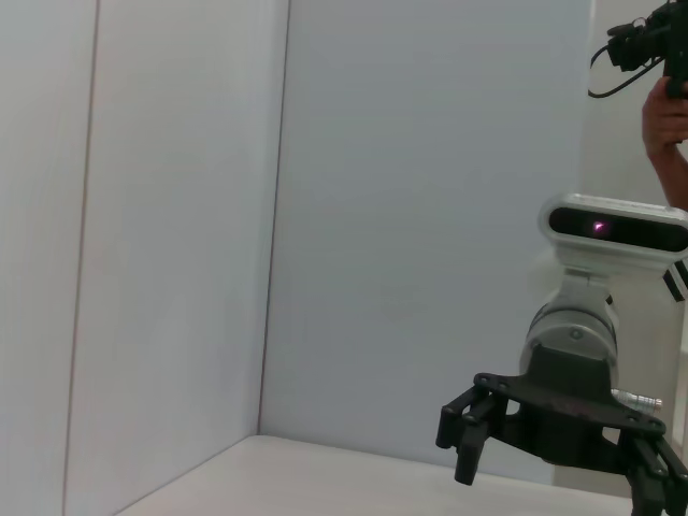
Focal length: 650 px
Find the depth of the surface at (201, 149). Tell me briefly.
Around 72.1 centimetres.
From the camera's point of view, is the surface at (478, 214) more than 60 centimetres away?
Yes.
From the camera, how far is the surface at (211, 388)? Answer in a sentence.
The camera is 79.7 centimetres from the surface at (211, 388).
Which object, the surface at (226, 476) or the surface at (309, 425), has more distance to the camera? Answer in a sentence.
My answer is the surface at (309, 425).
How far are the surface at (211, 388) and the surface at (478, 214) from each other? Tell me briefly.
38.7 centimetres or so.
